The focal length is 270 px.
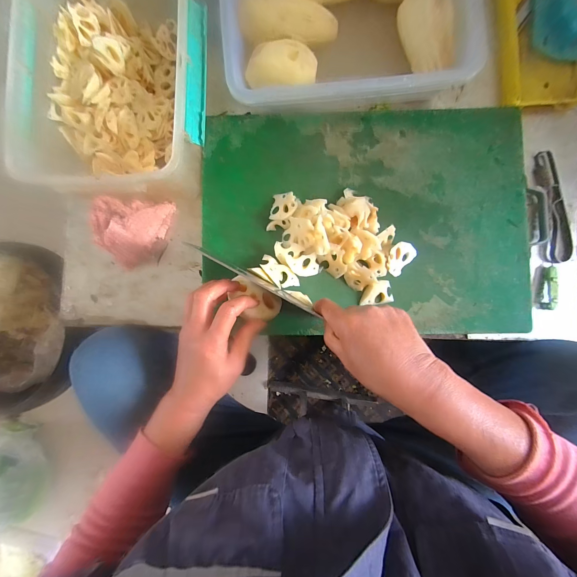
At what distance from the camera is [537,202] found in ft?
1.29

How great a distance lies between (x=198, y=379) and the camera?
11.97 inches

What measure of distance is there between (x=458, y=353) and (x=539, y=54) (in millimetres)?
436

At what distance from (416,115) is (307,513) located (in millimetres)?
487

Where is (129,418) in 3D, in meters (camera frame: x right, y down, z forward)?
(-0.196, 0.160, 0.337)

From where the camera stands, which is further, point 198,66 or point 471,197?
point 471,197

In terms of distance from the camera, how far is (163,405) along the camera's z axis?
317 mm

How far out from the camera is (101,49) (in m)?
0.35

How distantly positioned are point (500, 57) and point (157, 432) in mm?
677

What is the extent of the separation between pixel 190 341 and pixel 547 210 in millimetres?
511

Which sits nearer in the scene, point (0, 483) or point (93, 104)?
point (93, 104)

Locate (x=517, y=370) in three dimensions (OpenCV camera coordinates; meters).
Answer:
(0.319, 0.114, 0.381)

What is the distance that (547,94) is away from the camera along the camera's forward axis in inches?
14.96

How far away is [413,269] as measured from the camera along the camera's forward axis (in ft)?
1.24

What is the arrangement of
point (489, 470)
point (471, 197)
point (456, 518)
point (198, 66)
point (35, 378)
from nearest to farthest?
point (456, 518), point (489, 470), point (198, 66), point (471, 197), point (35, 378)

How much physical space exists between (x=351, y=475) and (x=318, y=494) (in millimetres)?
31

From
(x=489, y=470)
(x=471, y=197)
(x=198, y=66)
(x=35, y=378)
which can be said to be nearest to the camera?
(x=489, y=470)

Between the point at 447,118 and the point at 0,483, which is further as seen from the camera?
the point at 0,483

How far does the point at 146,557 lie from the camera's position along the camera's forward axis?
0.544 feet

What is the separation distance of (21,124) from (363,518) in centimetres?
54.9

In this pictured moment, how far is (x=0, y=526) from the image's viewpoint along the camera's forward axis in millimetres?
762

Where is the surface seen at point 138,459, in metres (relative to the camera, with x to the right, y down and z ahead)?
(-0.162, 0.184, 0.294)

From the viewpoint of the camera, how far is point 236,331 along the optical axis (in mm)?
328
